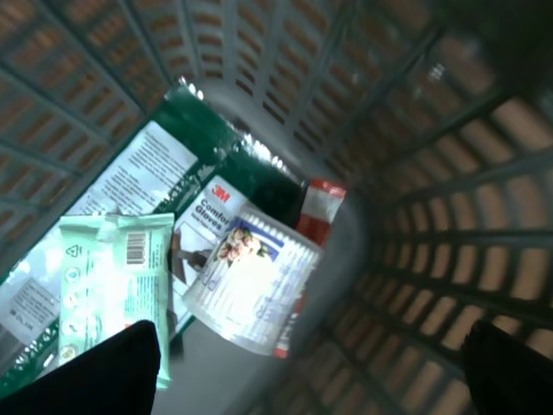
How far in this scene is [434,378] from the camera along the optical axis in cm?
17.9

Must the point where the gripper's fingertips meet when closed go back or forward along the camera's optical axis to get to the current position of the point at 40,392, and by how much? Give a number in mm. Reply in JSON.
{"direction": "back", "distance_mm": 32}

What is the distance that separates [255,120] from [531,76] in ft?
0.778

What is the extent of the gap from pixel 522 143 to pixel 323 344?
8.12 inches

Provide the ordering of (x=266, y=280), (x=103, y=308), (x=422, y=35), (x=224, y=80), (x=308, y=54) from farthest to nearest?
(x=224, y=80), (x=103, y=308), (x=266, y=280), (x=308, y=54), (x=422, y=35)

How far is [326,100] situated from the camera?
0.239m

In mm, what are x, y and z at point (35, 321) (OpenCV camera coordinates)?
(-189, 89, 311)

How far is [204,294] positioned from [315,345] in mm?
103

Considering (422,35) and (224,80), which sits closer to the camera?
(422,35)

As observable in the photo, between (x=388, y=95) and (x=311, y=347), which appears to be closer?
(x=388, y=95)

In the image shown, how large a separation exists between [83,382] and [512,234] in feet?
0.602

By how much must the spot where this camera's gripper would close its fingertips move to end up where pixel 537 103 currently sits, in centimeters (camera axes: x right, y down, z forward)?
(8.9, -7.3, 3.5)

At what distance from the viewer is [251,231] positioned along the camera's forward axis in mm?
265

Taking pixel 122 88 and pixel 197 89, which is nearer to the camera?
pixel 122 88

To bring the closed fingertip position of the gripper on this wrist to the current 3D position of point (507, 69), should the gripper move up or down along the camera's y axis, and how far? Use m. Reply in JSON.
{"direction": "up", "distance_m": 0.084}

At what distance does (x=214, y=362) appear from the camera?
0.324m

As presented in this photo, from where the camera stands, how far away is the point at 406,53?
0.526ft

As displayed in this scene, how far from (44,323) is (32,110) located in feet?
0.577

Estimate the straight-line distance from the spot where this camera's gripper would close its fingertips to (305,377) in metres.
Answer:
0.205

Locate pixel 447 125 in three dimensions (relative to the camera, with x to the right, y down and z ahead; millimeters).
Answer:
(83, -40, 175)

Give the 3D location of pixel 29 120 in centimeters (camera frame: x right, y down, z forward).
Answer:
(-14.2, -5.0, 22.8)

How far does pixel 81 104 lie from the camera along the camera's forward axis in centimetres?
25.1

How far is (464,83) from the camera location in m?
0.149

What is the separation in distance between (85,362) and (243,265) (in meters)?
0.188

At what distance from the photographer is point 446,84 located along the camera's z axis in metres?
0.157

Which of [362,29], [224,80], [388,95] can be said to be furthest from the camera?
[224,80]

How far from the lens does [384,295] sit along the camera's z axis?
10.63 inches
